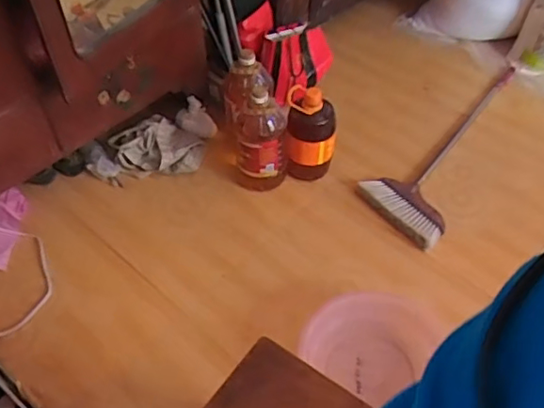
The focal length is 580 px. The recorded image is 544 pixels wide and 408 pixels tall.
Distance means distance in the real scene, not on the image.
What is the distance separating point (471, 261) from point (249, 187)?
2.288 feet

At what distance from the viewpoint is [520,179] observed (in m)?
1.767

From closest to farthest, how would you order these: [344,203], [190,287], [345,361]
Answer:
[345,361]
[190,287]
[344,203]

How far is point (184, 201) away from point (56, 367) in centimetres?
59.9

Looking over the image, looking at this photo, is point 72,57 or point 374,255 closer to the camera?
point 72,57

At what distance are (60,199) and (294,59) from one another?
91.5 cm

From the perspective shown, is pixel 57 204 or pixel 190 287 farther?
pixel 57 204

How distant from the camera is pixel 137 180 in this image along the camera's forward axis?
188.9 cm

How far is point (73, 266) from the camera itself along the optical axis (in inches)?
66.40

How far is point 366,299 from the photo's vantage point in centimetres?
148.5

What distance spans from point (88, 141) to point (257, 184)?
58.1 centimetres

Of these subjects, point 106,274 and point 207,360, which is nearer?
point 207,360

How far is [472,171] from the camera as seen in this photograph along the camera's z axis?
5.982ft

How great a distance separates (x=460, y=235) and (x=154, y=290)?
89.2 centimetres

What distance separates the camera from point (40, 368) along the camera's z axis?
1478 mm

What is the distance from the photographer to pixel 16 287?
162.3cm

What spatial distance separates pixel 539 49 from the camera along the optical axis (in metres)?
2.139

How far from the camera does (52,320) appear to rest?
1.590m

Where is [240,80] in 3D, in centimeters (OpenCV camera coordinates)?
(-9.8, -38.4, 180.4)

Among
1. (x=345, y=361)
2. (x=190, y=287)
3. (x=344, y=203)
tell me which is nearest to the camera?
(x=345, y=361)

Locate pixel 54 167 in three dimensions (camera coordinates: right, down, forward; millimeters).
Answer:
(-696, -116, 1857)

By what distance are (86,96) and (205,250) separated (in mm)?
549

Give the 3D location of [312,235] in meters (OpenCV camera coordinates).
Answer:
(0.122, 0.094, 1.734)
